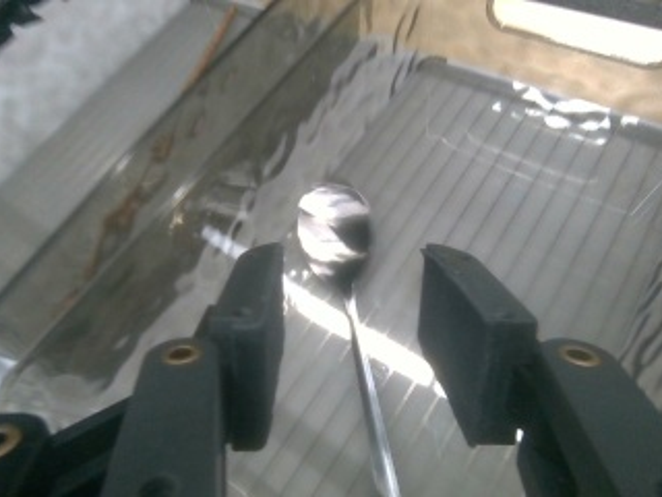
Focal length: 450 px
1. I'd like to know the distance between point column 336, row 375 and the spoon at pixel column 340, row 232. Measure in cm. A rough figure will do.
6
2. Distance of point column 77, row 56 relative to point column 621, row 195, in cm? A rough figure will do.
32
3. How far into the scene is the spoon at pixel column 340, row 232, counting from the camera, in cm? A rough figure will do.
20
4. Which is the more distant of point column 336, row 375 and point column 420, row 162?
point column 420, row 162
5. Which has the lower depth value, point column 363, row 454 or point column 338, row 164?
point column 363, row 454
